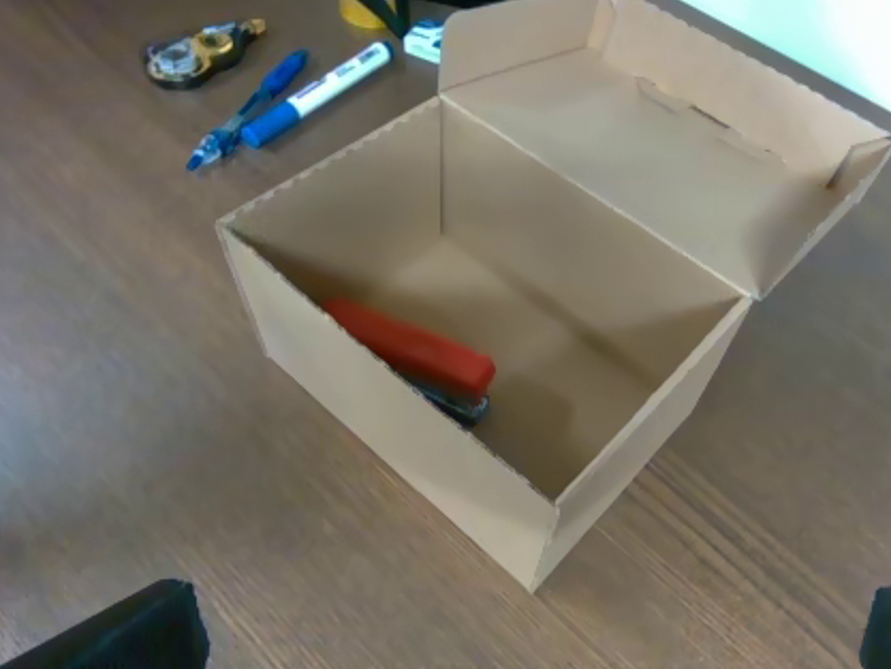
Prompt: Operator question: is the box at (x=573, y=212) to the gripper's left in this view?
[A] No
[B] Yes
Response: A

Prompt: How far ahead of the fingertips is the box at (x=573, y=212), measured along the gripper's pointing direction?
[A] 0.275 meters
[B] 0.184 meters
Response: A

